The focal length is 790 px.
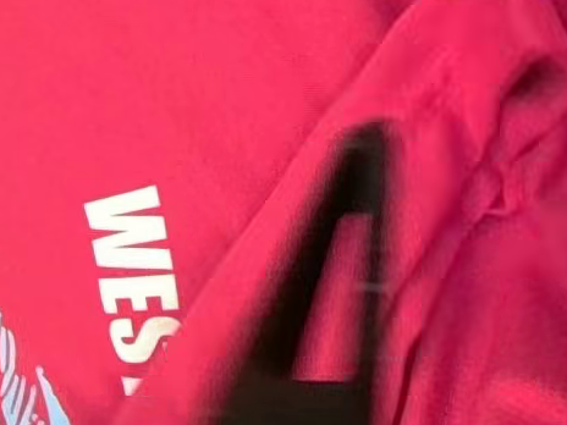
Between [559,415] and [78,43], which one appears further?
[78,43]

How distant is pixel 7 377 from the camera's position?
10.24 inches

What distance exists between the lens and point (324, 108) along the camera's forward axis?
0.569 ft

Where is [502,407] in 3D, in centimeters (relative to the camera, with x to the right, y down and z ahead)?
(4.2, 3.7, 14.7)

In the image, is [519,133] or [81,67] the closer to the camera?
[519,133]

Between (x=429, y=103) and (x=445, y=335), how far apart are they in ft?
0.17

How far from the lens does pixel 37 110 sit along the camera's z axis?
23.0 cm

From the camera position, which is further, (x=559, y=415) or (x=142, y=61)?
(x=142, y=61)

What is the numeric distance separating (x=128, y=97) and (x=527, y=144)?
0.11 meters

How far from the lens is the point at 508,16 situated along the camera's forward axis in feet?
0.47

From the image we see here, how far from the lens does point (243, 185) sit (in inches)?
7.81

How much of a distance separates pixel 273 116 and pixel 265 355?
10.0 cm

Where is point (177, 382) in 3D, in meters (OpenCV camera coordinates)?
(-0.024, 0.041, 0.201)

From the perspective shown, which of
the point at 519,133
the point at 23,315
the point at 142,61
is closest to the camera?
the point at 519,133

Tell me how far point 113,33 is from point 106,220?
55 millimetres

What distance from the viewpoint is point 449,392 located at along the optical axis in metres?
0.17

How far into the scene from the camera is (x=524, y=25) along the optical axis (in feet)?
0.46

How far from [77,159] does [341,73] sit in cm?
9.1

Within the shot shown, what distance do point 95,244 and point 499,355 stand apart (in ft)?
0.41

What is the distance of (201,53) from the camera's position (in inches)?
7.44

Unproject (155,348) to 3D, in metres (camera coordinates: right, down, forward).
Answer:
(-0.034, 0.038, 0.231)

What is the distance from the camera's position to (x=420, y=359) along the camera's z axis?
0.17 m

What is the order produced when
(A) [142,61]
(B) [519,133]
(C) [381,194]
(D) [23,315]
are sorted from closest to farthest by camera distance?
(C) [381,194], (B) [519,133], (A) [142,61], (D) [23,315]
